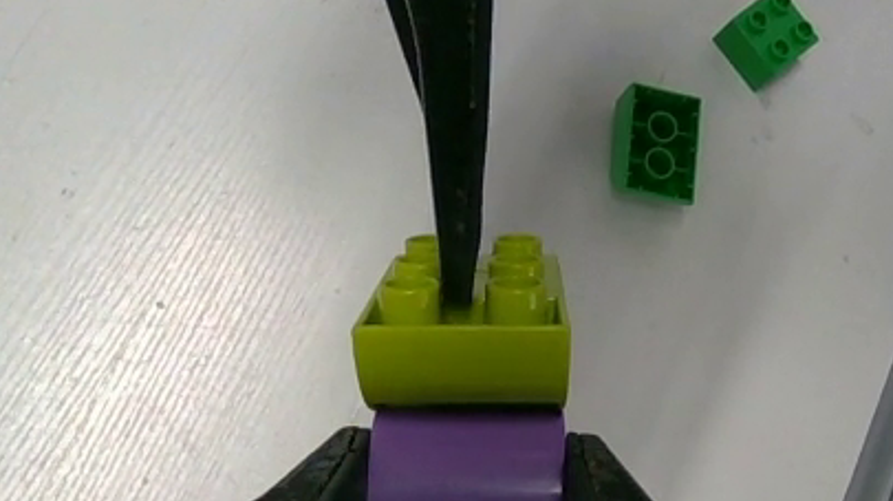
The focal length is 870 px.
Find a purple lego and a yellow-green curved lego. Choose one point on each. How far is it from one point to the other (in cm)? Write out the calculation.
Purple lego: at (461, 484), depth ~ 13.5 cm
Yellow-green curved lego: at (501, 352), depth ~ 12.9 cm
Difference in the image plane ~ 2.1 cm
Depth difference = 13.5 - 12.9 = 0.6 cm
Straight-line distance = sqrt(difference in the image plane**2 + depth difference**2) = sqrt(2.1**2 + 0.6**2) = 2.2 cm
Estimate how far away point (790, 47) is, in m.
0.38
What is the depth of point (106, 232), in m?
0.32
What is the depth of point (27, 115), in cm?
32.0
